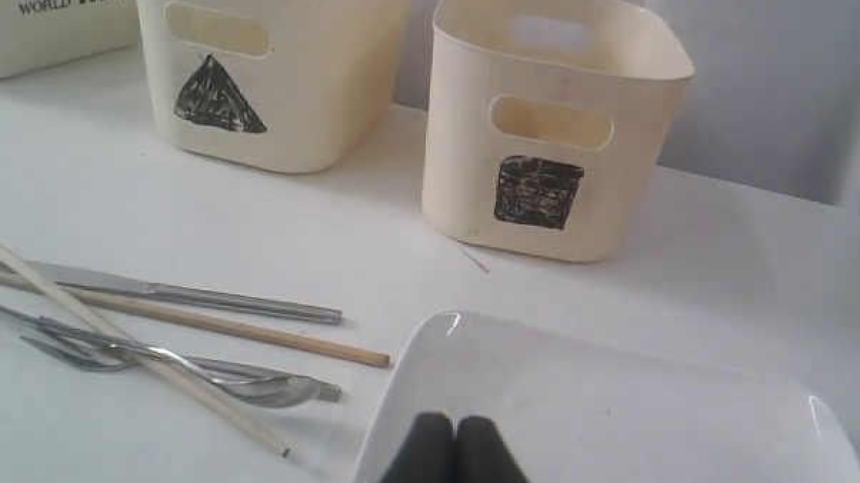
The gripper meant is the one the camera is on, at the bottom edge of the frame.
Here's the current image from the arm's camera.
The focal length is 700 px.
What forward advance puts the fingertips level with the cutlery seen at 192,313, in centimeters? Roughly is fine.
~27 cm

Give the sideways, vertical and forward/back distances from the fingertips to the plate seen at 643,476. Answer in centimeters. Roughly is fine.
10 cm right, 15 cm down, 20 cm forward

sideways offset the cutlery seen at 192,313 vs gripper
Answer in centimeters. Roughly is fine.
15 cm left

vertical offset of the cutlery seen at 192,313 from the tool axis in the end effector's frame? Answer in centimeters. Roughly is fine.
9 cm down

